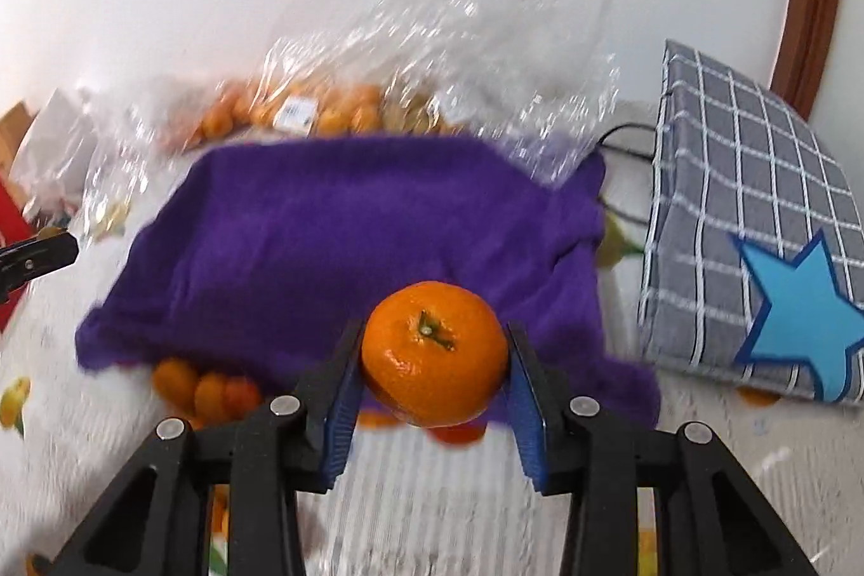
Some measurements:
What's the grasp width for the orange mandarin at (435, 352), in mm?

roughly 43 mm

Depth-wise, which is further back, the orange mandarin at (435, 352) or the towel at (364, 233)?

the towel

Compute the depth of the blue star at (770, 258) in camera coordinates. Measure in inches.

roughly 8.4 in

